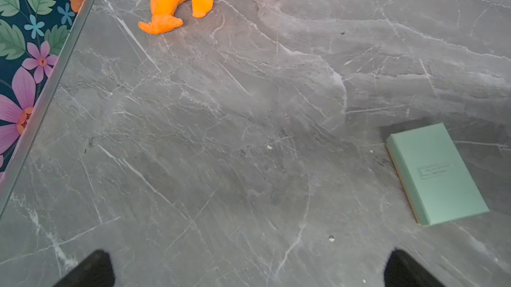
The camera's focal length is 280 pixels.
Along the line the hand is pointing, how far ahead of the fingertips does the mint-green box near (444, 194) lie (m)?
0.129 m in the pointing direction.
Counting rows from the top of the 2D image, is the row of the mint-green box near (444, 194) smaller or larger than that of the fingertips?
The row number is smaller for the mint-green box near (444, 194).
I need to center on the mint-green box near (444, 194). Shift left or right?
That's right.
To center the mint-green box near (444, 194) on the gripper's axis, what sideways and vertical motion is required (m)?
You'd move 0.171 m to the right and 0.094 m down.
